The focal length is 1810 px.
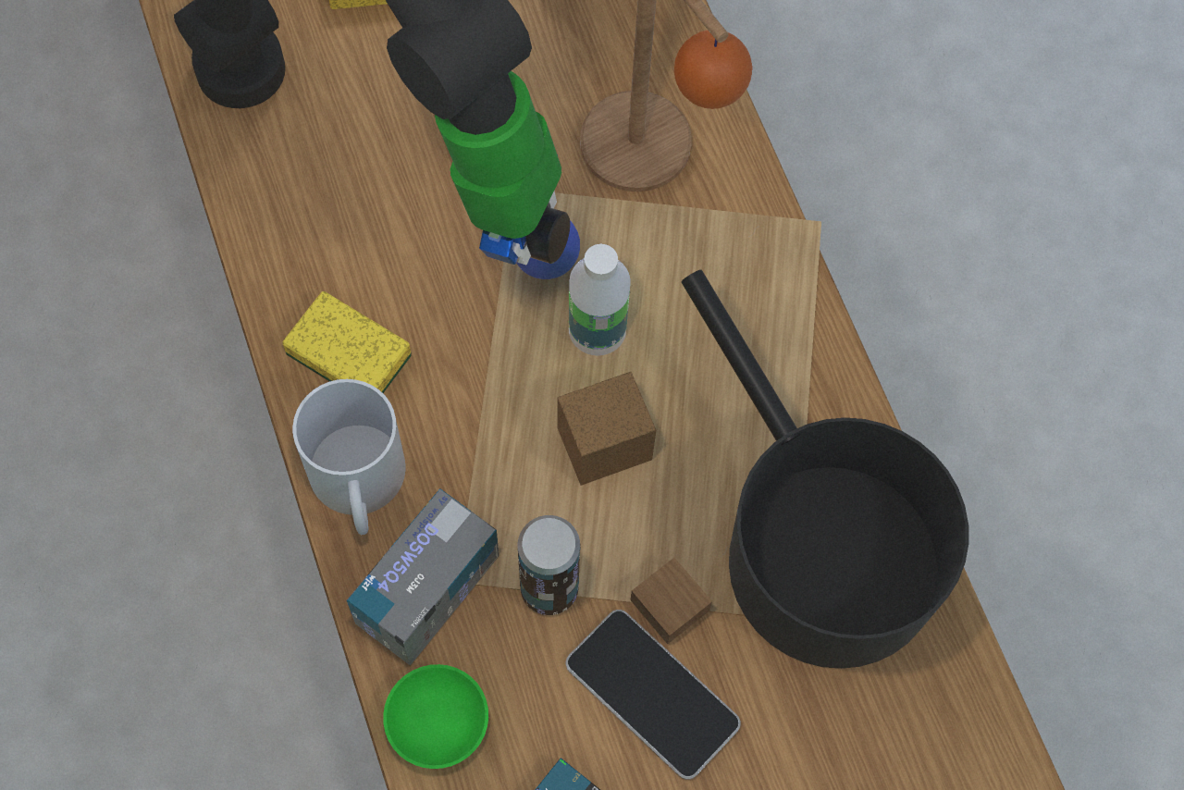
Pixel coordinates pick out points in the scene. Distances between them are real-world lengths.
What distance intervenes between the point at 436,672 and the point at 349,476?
0.625ft

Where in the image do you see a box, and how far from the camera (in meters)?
[424, 576], 1.571 meters

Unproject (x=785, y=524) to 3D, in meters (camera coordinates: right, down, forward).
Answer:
(0.179, 0.119, 1.674)

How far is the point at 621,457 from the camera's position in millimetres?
1659

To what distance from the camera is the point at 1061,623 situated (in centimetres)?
236.3

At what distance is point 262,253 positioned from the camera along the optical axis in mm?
1778

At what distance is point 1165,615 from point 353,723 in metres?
1.064

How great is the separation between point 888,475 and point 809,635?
20.5 centimetres

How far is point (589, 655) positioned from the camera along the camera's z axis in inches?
63.84

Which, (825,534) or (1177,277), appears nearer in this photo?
(825,534)

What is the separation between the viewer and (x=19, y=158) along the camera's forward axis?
8.522 ft

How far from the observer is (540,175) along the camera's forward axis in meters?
1.396

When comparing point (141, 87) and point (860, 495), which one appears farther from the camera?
point (141, 87)

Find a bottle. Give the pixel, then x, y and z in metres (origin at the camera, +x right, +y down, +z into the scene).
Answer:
(598,302), at (0.006, -0.084, 1.637)

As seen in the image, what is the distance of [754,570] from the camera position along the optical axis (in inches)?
65.20

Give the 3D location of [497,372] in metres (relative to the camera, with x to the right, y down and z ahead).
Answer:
(-0.091, -0.022, 1.731)

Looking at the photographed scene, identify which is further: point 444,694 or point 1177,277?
point 1177,277

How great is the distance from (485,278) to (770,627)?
0.450m

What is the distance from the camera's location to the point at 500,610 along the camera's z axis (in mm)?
1645
